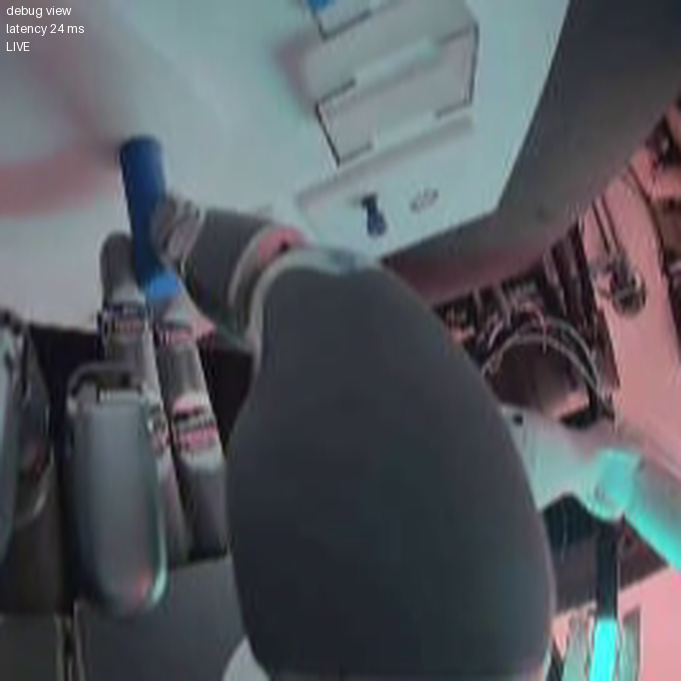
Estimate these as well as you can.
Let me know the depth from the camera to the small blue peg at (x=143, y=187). 0.102 metres
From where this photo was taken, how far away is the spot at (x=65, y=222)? 0.128 metres
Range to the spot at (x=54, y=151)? 0.092 metres
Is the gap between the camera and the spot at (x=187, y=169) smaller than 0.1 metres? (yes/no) no
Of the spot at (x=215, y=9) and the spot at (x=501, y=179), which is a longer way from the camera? the spot at (x=501, y=179)
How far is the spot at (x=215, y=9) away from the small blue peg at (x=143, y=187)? 0.055 metres
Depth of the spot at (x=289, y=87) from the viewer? 0.127 metres
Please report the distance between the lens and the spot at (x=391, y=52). 0.111 metres
